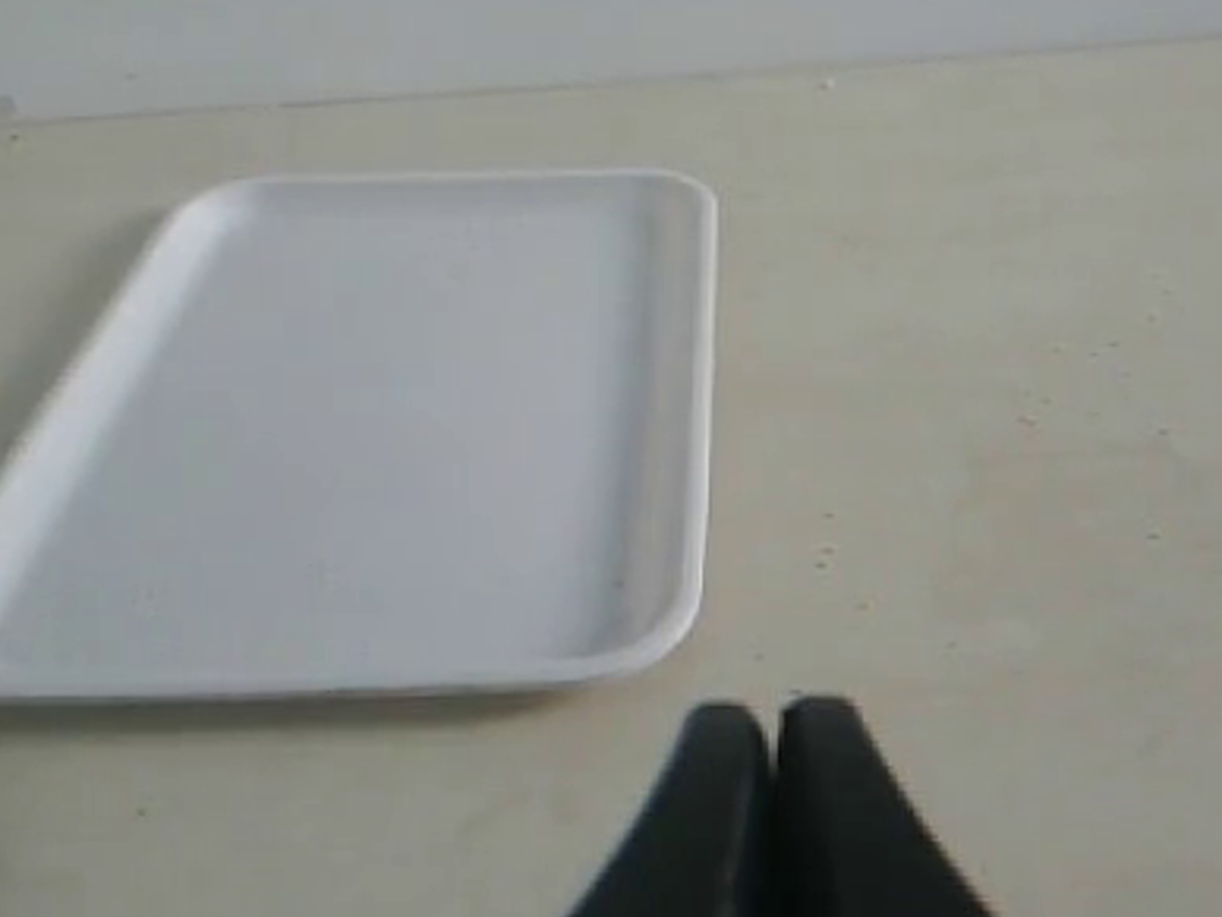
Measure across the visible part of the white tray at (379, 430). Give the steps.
Real span ≈ 19.4 cm
Edges: (21, 444), (708, 427)
Span in pixels = √((708 − 21)² + (444 − 427)²) = 687 px
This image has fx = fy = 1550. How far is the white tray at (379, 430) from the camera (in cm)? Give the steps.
Depth = focal length × real span / span in pixels = 1550 × 19.4 / 687 = 43.8 cm
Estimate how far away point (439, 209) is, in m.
0.569
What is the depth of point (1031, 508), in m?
0.426
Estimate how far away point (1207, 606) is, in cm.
39.3
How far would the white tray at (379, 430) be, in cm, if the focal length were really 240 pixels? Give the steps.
Depth = focal length × real span / span in pixels = 240 × 19.4 / 687 = 6.8 cm
